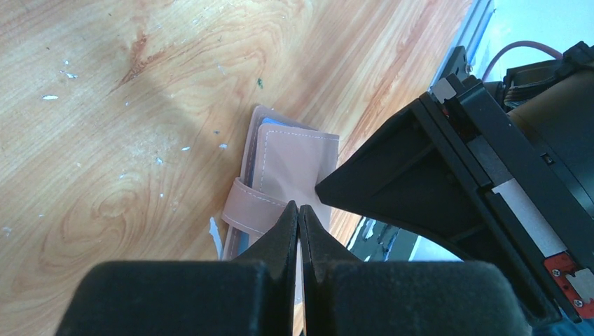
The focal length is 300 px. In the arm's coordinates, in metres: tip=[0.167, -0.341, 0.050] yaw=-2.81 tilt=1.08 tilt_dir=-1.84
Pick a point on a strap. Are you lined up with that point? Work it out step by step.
Strap: at (252, 210)
Going straight down, the gripper lands at: (276, 204)
Error right in the picture ~ -0.011 m
Error up in the picture ~ -0.002 m
Picture right, in the arm's axes = (cos(yaw), sin(yaw)) = (cos(-2.81), sin(-2.81)) = (-0.946, -0.326)
Picture up, in the arm's axes = (-sin(yaw), cos(yaw)) = (0.326, -0.946)
Move = error right * picture right + error up * picture up = -0.011 * (-0.946, -0.326) + (-0.002) * (0.326, -0.946) = (0.010, 0.005) m
Target = tip + move = (0.167, -0.341) + (0.010, 0.005) = (0.177, -0.336) m
Distance to move = sqrt(0.010**2 + 0.005**2) = 0.011 m
Lined up (within 0.02 m)? 0.011 < 0.02, so yes
